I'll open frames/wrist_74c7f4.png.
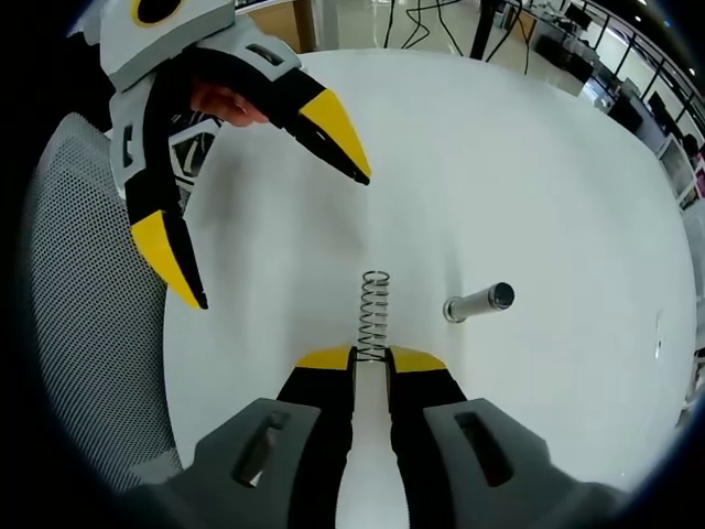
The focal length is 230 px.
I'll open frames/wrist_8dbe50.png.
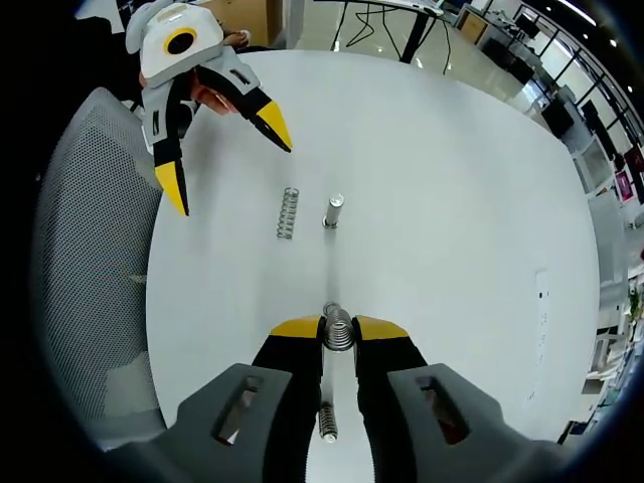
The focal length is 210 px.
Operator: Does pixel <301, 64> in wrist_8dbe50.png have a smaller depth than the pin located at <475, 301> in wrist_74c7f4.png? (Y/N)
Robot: N
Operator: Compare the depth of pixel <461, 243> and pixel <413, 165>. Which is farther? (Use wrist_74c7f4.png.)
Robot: pixel <413, 165>
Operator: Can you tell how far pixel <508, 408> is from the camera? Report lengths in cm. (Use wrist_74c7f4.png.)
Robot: 11.1
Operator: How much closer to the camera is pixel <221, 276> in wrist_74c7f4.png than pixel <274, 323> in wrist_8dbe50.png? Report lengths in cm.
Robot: 3.7
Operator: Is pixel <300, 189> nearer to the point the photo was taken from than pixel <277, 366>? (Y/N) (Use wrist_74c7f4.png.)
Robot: N
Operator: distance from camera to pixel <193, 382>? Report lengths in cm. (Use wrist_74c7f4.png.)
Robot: 11.8
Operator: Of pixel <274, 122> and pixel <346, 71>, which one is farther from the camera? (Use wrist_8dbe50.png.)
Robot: pixel <346, 71>
